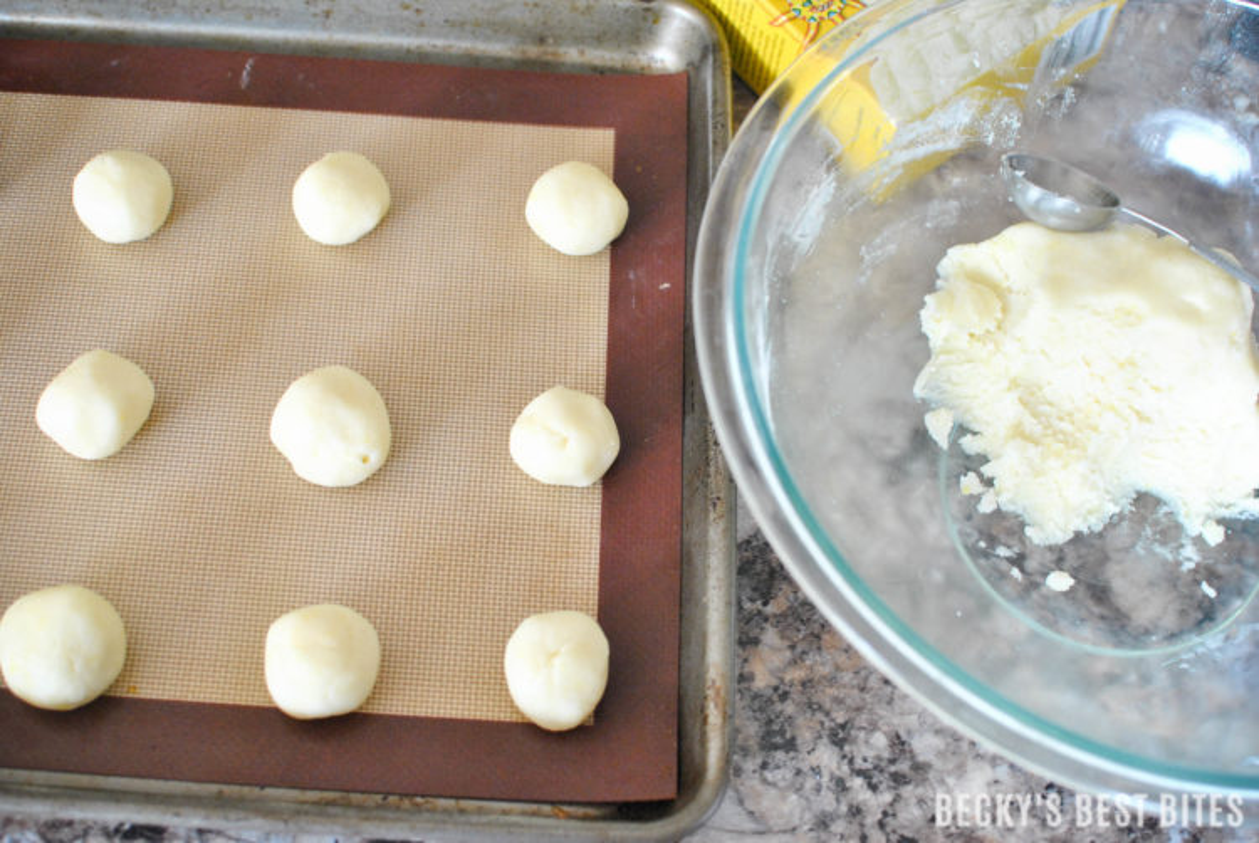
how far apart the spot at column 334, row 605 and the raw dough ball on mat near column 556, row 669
Around 78 millimeters, point to point.
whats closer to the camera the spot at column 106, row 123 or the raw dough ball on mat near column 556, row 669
Closer: the raw dough ball on mat near column 556, row 669
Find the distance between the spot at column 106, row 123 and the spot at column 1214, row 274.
Roughly 404 millimeters.
